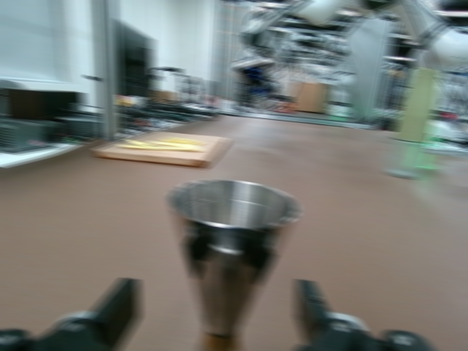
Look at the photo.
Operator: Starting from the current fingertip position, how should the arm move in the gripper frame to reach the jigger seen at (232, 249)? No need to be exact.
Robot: right 0 inches, up 2 inches and back 3 inches
